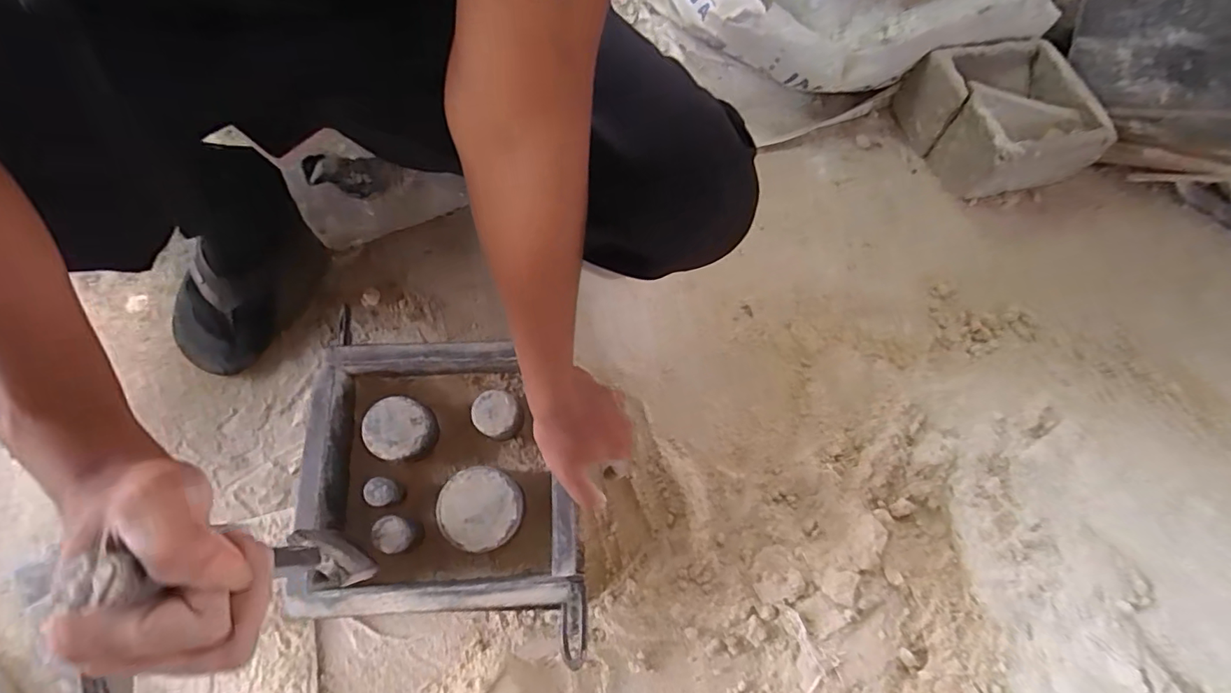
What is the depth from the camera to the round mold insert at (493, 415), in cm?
52.3
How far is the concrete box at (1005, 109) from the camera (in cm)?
75.8
